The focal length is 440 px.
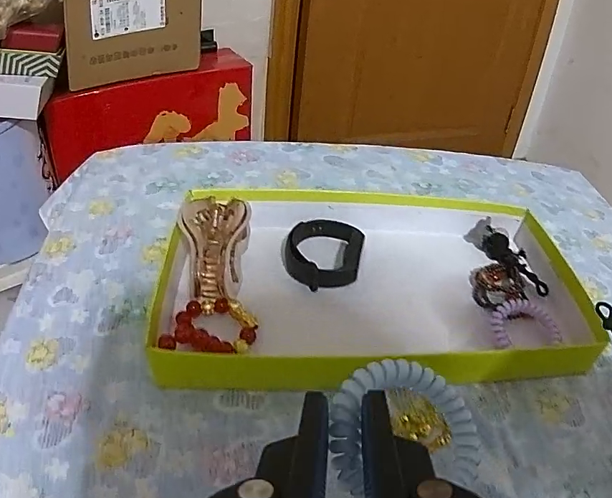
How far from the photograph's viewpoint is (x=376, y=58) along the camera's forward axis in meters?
1.020

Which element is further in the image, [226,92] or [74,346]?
[226,92]

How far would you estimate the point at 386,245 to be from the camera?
0.335 metres

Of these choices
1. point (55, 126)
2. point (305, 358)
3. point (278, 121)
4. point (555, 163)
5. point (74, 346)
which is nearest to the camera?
point (305, 358)

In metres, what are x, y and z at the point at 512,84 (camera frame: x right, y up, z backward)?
(0.653, 0.550, -1.251)

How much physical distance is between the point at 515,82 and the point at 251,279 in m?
1.325

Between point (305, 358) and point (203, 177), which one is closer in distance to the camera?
point (305, 358)

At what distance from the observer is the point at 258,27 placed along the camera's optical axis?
897 mm

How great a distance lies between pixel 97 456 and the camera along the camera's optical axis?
0.188m

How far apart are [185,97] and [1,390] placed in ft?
2.183

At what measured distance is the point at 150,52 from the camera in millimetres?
694

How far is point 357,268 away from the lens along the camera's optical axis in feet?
0.948

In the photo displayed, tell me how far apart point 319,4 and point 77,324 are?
2.862 ft

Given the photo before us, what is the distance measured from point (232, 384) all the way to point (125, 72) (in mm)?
671

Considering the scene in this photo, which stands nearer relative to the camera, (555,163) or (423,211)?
(423,211)

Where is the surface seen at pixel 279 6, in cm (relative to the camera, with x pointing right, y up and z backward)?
(-6.8, 53.4, -86.8)

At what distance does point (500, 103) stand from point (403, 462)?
144.8 centimetres

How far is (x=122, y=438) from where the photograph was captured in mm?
199

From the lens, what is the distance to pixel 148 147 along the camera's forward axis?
1.465 feet

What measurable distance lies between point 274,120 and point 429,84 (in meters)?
0.448

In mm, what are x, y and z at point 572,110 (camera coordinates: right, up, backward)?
(887, 491, -1245)

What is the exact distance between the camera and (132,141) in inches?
30.17

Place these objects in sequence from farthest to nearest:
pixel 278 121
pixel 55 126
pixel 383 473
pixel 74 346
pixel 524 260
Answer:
pixel 278 121, pixel 55 126, pixel 524 260, pixel 74 346, pixel 383 473
